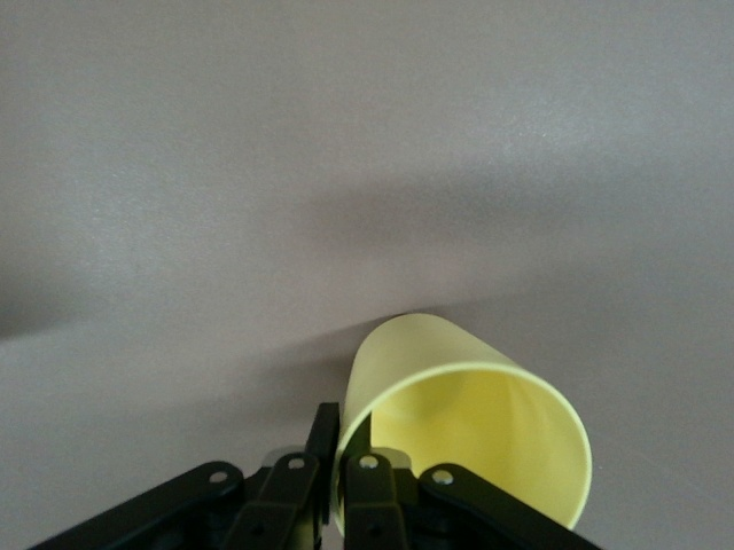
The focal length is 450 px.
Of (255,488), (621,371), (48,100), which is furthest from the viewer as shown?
(621,371)

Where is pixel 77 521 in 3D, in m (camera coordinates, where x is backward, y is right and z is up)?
(-0.200, -0.133, -0.110)

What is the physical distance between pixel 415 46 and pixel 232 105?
0.081 meters

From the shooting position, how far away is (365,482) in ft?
0.357

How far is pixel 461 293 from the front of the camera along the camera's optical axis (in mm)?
206

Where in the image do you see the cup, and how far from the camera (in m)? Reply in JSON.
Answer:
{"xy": [458, 402], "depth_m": 0.196}

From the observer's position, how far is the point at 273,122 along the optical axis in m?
0.186

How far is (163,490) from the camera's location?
105mm

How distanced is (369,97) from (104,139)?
0.362ft

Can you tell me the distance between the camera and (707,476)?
0.773 ft

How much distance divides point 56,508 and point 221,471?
0.476 ft

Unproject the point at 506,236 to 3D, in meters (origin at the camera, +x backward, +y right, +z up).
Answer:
(-0.204, 0.062, 0.020)

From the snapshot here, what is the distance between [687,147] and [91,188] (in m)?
0.268

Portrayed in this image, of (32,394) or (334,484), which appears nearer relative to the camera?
(334,484)

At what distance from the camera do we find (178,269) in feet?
0.624

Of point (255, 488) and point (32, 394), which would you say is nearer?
point (255, 488)

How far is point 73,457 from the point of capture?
0.642ft

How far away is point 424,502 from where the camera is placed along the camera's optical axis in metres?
0.108
